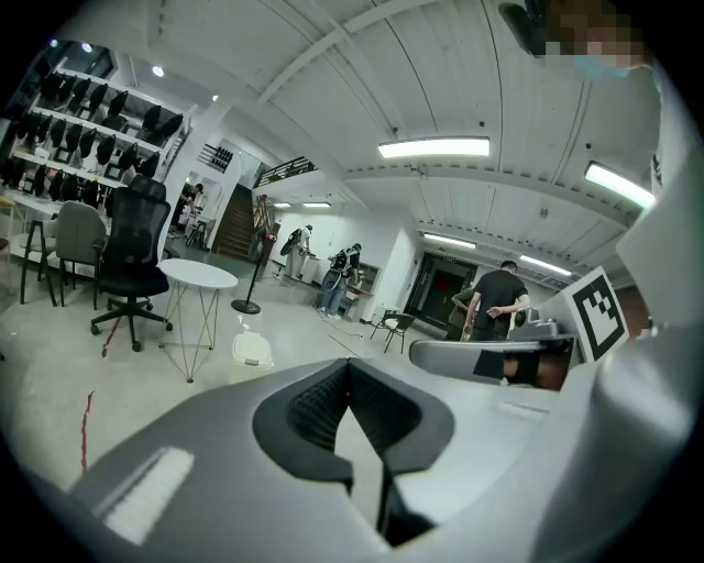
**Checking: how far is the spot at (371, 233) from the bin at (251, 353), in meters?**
Going straight from the spot at (371, 233) to the bin at (251, 353) covers 3.64 m.

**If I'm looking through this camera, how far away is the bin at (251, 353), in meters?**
Seen from the camera, the bin at (251, 353) lies at a depth of 0.74 m.

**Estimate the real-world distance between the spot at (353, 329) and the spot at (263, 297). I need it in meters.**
The distance from the spot at (353, 329) to the spot at (263, 297) is 1.71 m.

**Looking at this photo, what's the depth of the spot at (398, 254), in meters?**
Measured from the camera, the spot at (398, 254) is 3.87 m away.

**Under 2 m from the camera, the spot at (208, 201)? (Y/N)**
N

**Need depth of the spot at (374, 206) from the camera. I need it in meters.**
In camera coordinates, the spot at (374, 206) has a depth of 4.02 m.

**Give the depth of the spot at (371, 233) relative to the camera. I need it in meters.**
In this image, the depth of the spot at (371, 233) is roughly 3.91 m.

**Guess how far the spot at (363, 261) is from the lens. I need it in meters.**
Relative to the camera, the spot at (363, 261) sits at a depth of 3.87 m.

